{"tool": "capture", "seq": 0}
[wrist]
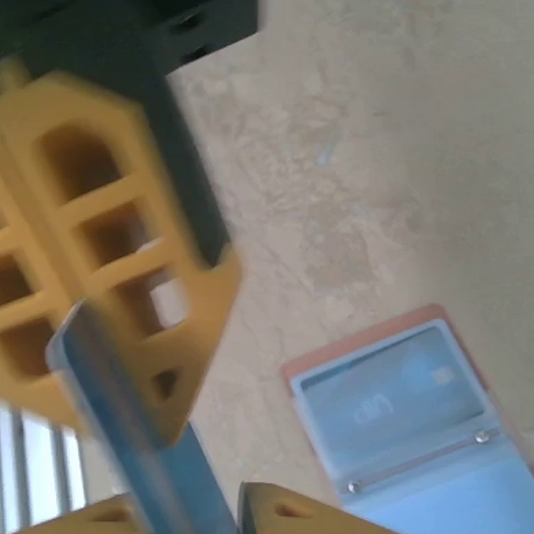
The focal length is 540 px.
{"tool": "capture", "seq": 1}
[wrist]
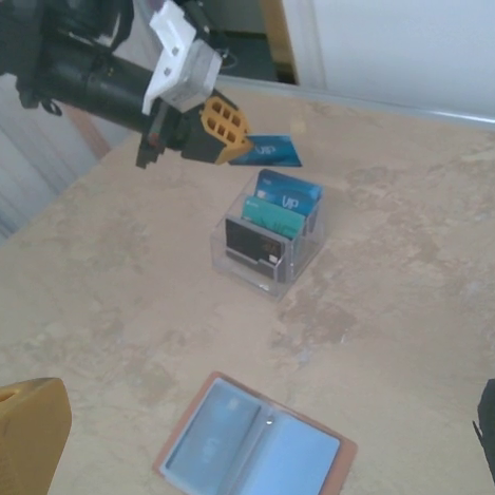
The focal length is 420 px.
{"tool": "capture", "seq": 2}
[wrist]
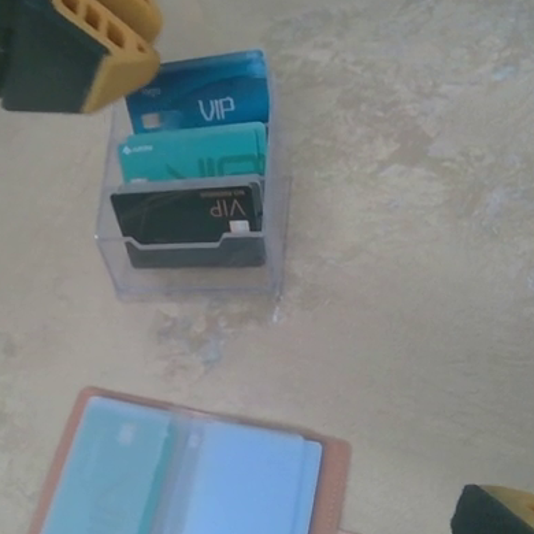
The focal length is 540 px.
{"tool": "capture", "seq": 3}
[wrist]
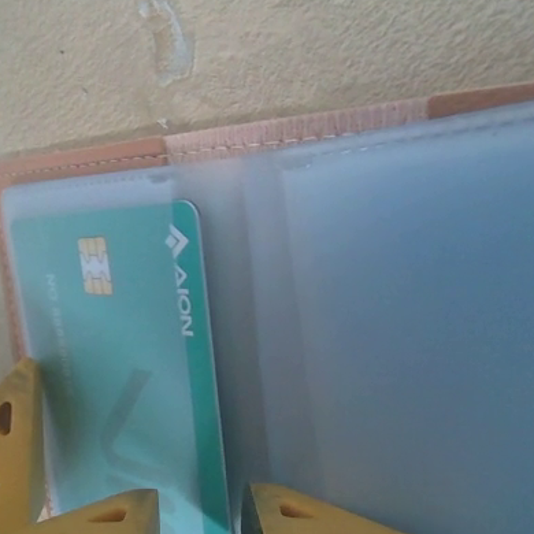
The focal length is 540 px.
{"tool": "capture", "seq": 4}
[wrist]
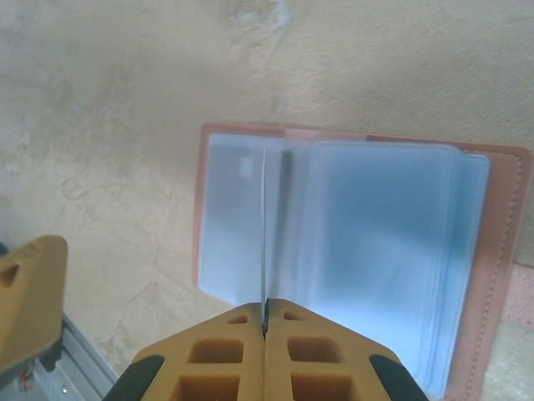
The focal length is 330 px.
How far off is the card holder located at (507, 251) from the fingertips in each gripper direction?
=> 8.7 centimeters to the right, 0.2 centimeters up, 3.0 centimeters forward.
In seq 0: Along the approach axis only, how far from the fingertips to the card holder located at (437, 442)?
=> Roughly 16.3 centimeters.
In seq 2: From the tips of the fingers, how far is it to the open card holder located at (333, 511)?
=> Roughly 18.9 centimeters.
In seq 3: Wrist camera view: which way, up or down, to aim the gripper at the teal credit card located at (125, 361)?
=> Up.
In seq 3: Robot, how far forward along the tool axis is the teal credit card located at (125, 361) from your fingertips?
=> Roughly 2.1 centimeters.
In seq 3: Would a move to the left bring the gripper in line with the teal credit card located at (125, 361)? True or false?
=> True.
